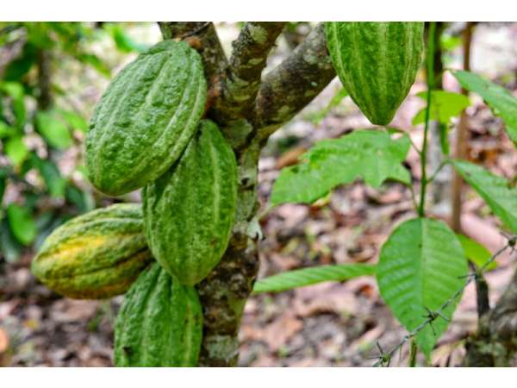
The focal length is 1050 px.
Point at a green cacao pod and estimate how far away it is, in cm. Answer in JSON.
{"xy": [193, 208], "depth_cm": 103.0}
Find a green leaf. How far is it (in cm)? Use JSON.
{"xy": [342, 166], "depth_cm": 122.0}
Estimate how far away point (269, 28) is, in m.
0.98
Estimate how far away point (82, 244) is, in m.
1.19
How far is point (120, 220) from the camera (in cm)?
119.1
